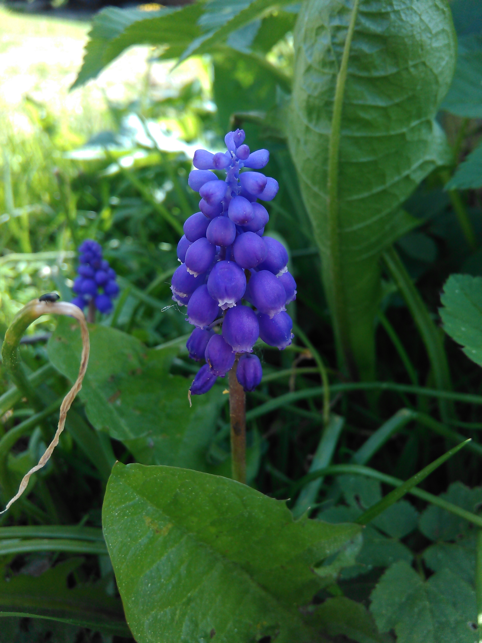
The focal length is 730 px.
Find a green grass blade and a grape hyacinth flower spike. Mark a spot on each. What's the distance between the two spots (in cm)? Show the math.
Green grass blade: pixel (405, 487), depth: about 9.7 cm
Grape hyacinth flower spike: pixel (233, 276), depth: about 8.7 cm
Gap across the image: about 3.6 cm
Depth gap = 9.7 - 8.7 = 1.0 cm
Total distance = sqrt(gap across the image^2 + depth gap^2) = sqrt(3.6^2 + 1.0^2) = 3.7 cm
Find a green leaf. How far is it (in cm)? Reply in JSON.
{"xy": [139, 396], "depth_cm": 11.8}
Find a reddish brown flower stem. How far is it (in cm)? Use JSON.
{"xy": [237, 425], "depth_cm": 9.7}
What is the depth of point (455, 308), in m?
0.11
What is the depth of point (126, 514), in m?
0.09
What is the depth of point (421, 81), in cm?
11.2
